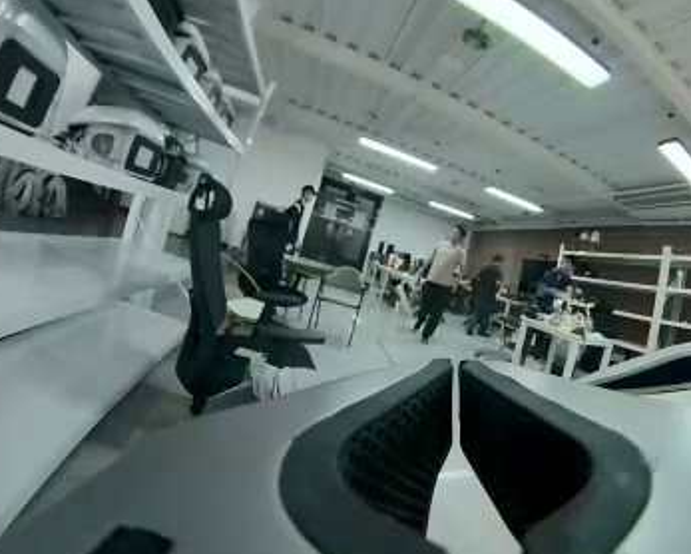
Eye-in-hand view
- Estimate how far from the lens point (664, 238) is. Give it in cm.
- Around 265.6 cm
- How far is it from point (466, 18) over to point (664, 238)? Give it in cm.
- Around 406.4 cm
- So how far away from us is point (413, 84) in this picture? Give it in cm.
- Around 266.4 cm
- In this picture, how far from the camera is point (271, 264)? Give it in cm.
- Around 294.6 cm
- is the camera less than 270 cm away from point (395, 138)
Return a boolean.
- False
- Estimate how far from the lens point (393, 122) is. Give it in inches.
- Around 152.6 in
